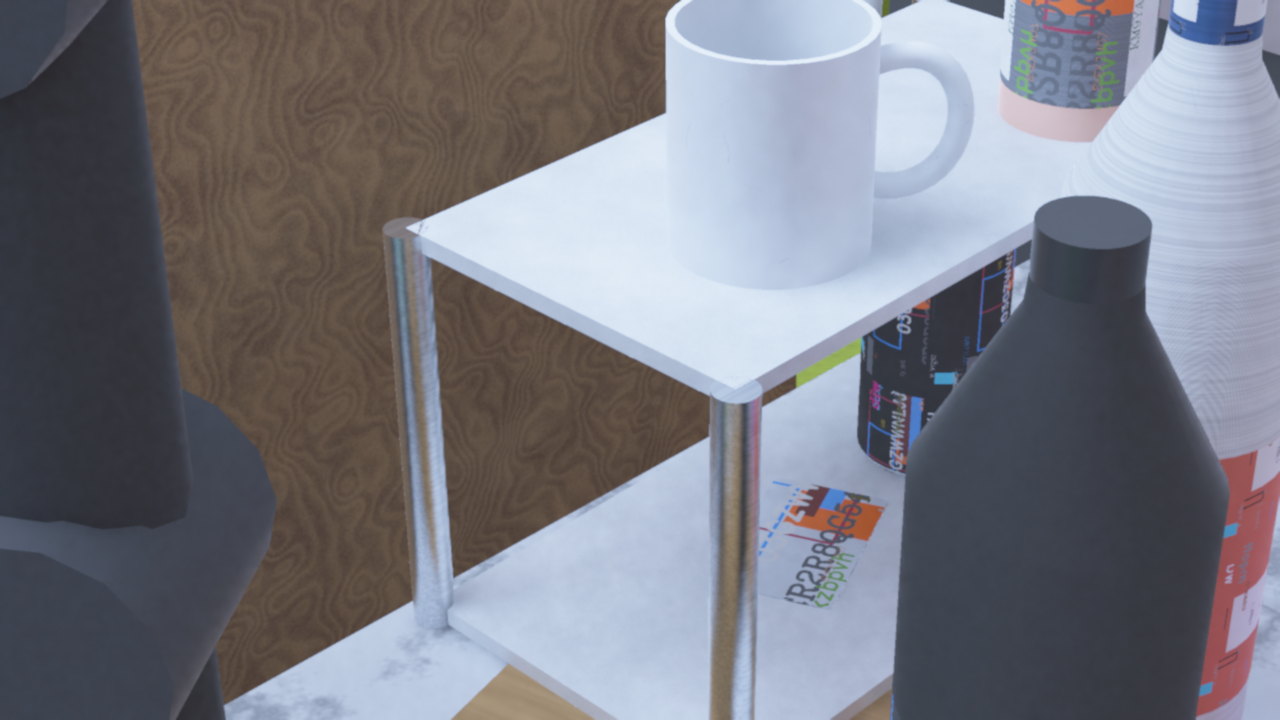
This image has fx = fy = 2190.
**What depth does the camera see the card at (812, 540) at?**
960 mm.

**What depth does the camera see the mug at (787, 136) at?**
759 mm.

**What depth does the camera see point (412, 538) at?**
902 mm.

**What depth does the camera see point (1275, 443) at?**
759 mm.

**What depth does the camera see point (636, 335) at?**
763 mm.

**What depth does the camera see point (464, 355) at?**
1203 mm.

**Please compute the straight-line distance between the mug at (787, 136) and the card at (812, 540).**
256 mm.

